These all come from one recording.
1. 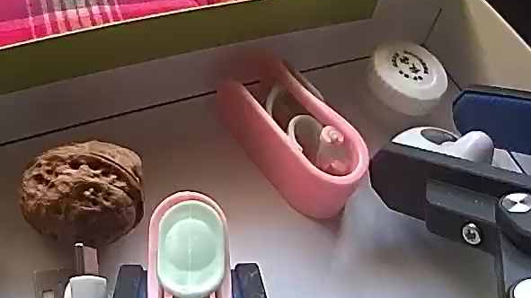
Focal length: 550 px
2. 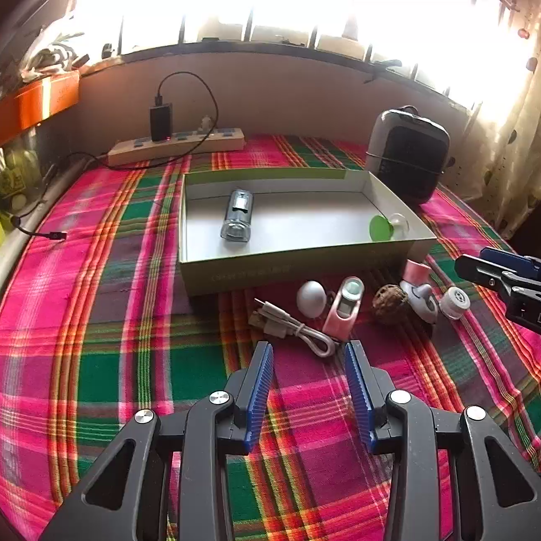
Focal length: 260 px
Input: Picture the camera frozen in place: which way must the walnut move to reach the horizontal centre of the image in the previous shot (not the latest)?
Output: right
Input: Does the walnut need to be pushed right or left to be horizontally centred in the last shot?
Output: left
